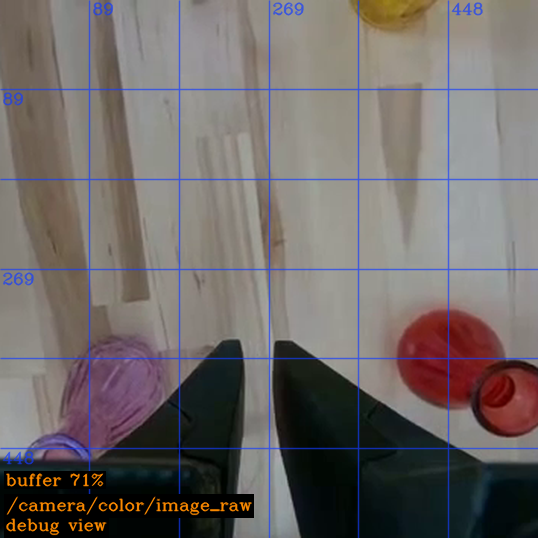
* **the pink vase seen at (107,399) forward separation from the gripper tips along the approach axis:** 9 inches
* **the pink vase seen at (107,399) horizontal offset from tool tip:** left 4 inches
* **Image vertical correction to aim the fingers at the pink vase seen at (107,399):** down
